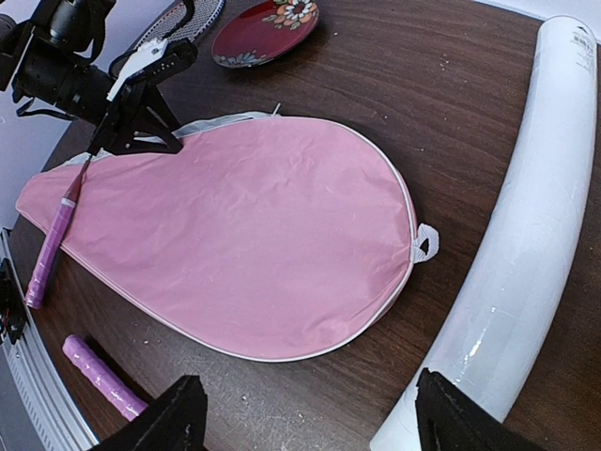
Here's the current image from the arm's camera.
what is distance of the long white tube at 526,236 to the camera
Measure in centimetres. Roughly is fine. Just the number.
16
Point 531,421 or point 144,57, which one's closer?
point 531,421
Compared with point 162,162, is point 438,414 farther from the camera?
No
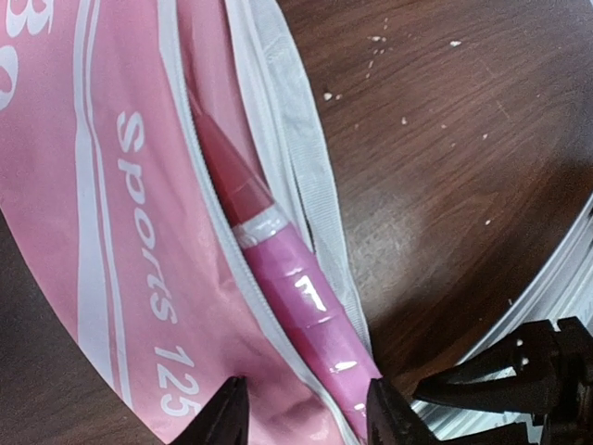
what is distance of the pink racket handle at 296,297 to the camera
Measure in centimetres. Roughly is fine. Just the number.
12
Point 99,433 or point 417,25, which one's closer?
point 99,433
Compared with point 177,402, is point 383,70 farther from the camera?
Yes
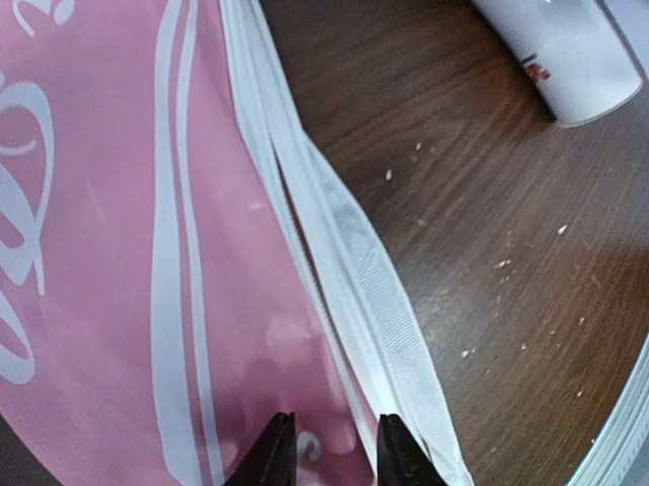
what is distance of the brown table at 507,263 to the camera
Measure in centimetres. Roughly is fine. Just the number.
16
Point 616,285 or point 300,222, which one's closer?
point 300,222
Compared with point 93,11, is point 559,401 farther from the camera?
Yes
